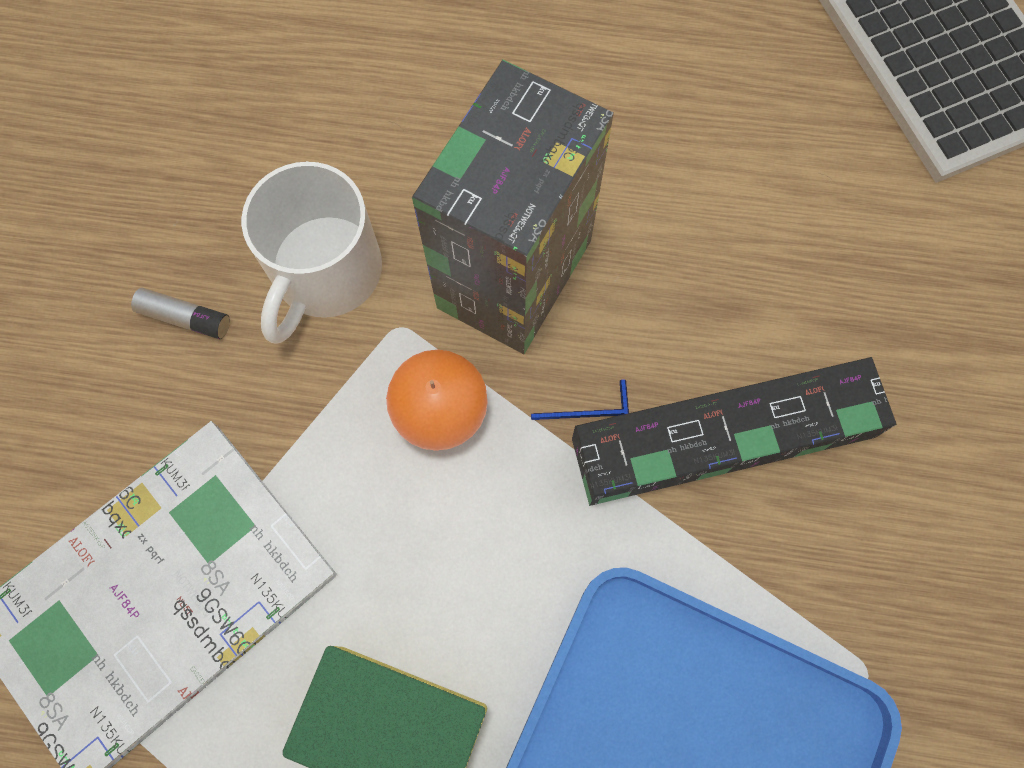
<question>From this vantage point, how far off is the battery at x=180, y=313? Reply in plain English.</question>
<answer>Around 63.4 cm.</answer>
<question>Work out how far the box at x=731, y=430 is from the camera's viewpoint. Reply in plain English.</question>
<answer>Roughly 58.6 cm.</answer>
<question>Which is the more distant of the sponge at x=380, y=718 and the hex key at x=589, y=412? Reply in plain English.</question>
<answer>The hex key is more distant.</answer>
<question>The point at x=1015, y=96 and the point at x=236, y=626: which of them is farther from the lens? Reply in plain English.</question>
<answer>That's the point at x=1015, y=96.</answer>
<question>Say the depth of the point at x=344, y=487. Reply in plain English.</question>
<answer>Roughly 61.6 cm from the viewpoint.</answer>
<question>What's the z-distance of the point at x=554, y=312 from the camera? Reply in plain English.</question>
<answer>Roughly 65.2 cm from the viewpoint.</answer>
<question>What is the depth value of the point at x=195, y=490? Reply in plain English.</question>
<answer>Maybe 60.1 cm.</answer>
